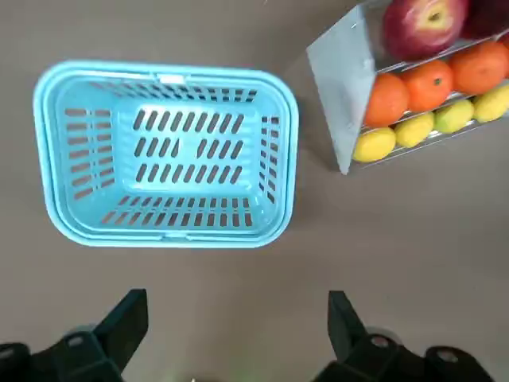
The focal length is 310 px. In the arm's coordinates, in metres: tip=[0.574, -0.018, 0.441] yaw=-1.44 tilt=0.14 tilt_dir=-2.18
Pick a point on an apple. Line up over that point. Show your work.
Apple: at (421, 28)
Where the gripper would land: (231, 172)
Offset right in the picture ≈ 0.194 m
Offset up in the picture ≈ 0.180 m
Picture right, in the arm's axes = (cos(yaw), sin(yaw)) = (cos(-1.44), sin(-1.44)) = (0.130, -0.991)
Picture up, in the arm's axes = (-sin(yaw), cos(yaw)) = (0.991, 0.130)
Move = offset right * picture right + offset up * picture up = 0.194 * (0.130, -0.991) + 0.180 * (0.991, 0.130) = (0.204, -0.169) m
Goal = tip + move = (0.574, -0.018) + (0.204, -0.169) = (0.778, -0.187) m
Distance to move = sqrt(0.204^2 + (-0.169)^2) = 0.265 m
Lined up before moving (within 0.02 m)? 0.265 >= 0.02, so no
